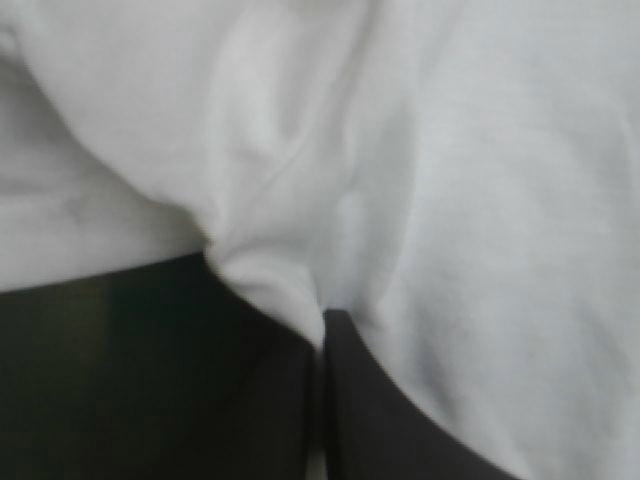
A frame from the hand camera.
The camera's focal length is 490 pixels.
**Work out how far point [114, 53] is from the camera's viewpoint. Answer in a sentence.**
From the lens, point [114, 53] is about 10.0 cm away.

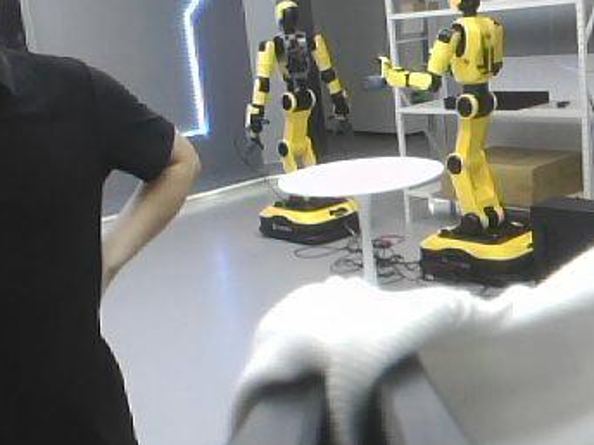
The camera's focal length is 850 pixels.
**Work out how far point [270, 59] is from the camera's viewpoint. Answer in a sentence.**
From the lens, point [270, 59] is about 443.8 cm away.

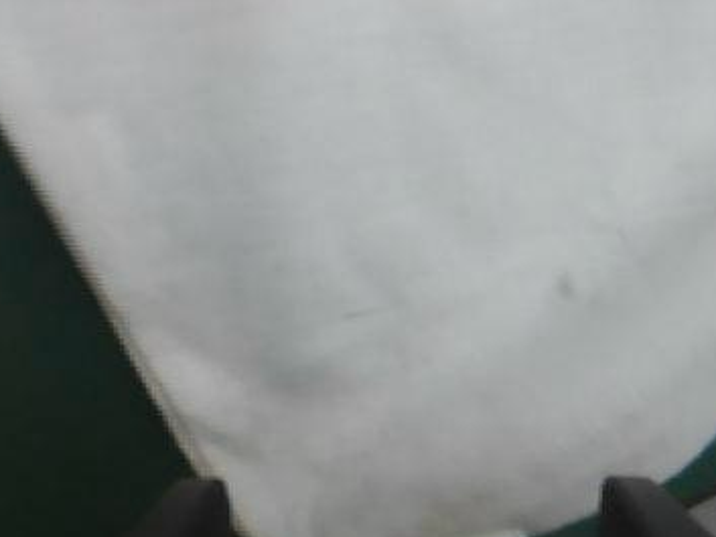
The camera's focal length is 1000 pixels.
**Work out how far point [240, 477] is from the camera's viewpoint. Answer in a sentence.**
From the lens, point [240, 477] is about 16.2 cm away.

